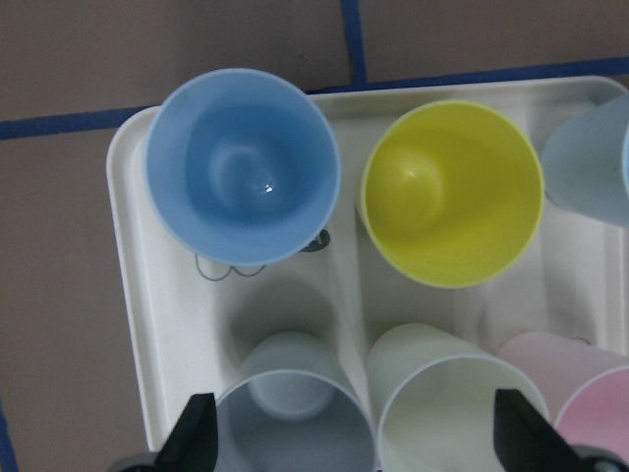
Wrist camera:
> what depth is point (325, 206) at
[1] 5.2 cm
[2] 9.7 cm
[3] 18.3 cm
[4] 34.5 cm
3
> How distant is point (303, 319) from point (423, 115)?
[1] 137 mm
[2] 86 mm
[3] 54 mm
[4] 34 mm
1
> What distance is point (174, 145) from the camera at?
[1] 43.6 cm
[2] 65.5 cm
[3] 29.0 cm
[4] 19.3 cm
4
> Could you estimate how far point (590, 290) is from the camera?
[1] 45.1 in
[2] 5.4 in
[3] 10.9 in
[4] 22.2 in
3
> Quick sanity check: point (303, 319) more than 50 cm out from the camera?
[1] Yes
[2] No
2
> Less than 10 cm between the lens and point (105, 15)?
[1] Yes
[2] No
2
